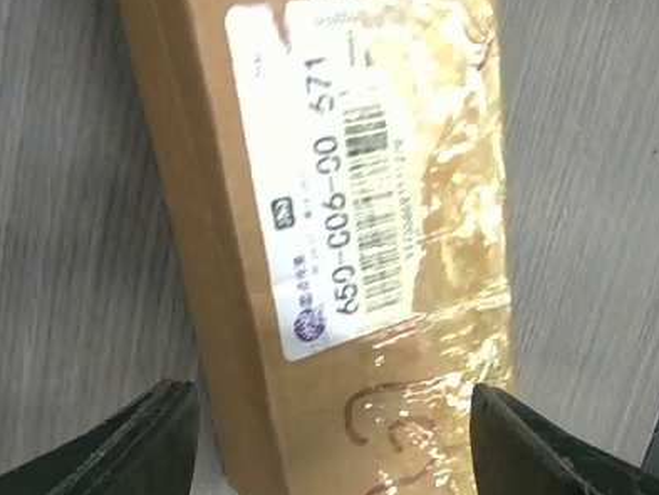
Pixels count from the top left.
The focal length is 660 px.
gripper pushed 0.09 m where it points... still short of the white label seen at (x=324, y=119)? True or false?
false

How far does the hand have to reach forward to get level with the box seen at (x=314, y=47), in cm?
approximately 4.4 cm

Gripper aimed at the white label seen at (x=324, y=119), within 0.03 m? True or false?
false

